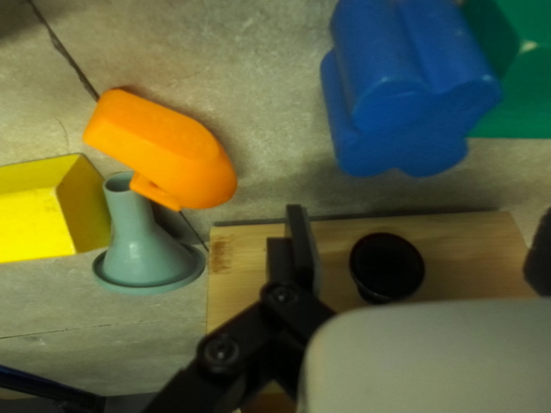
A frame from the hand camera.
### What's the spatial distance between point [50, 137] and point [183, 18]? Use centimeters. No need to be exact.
Close to 8 cm.

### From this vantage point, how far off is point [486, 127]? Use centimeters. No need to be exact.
About 12 cm from the camera.

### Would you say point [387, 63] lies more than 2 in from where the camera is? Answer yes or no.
Yes.

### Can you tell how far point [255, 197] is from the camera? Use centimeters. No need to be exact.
The camera is 20 cm from point [255, 197].

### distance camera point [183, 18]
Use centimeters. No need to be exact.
Its depth is about 12 cm.

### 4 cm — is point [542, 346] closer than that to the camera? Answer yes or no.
No.

